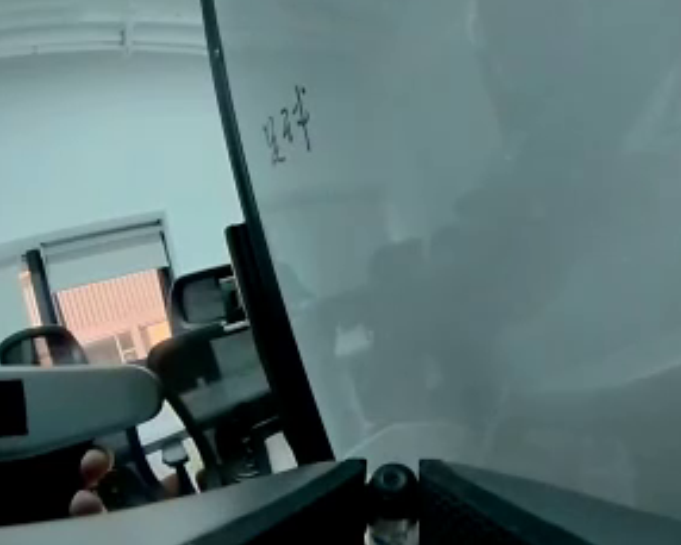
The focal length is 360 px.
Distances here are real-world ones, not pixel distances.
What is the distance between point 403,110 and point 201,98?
2679mm

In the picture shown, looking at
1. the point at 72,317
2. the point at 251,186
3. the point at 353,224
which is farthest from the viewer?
the point at 72,317

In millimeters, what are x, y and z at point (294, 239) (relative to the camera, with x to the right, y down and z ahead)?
(-24, -17, 184)

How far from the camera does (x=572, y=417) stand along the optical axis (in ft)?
0.267

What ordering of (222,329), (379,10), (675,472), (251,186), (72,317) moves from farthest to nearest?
(72,317) > (222,329) > (251,186) > (379,10) > (675,472)

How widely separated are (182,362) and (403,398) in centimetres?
95.8

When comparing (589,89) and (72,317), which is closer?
(589,89)

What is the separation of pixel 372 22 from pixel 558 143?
0.248 feet

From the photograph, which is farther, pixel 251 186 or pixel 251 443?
pixel 251 443

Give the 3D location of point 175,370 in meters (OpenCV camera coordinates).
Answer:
(-0.462, 0.264, 0.945)

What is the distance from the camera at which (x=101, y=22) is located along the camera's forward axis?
1.663 m

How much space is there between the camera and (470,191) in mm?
94

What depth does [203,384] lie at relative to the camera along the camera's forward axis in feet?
3.235

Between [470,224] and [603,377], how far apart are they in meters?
0.054

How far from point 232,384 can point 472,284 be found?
41.11 inches

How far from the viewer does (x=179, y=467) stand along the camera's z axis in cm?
116.6

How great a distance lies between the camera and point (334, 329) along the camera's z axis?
0.573 feet

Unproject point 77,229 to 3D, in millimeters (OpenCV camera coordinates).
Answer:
(-1541, -259, 1902)

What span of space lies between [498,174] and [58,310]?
2480 mm

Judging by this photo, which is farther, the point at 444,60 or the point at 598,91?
the point at 444,60

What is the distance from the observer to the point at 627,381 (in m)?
0.067

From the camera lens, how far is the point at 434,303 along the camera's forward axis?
0.115 metres

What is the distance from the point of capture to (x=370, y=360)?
15.6cm
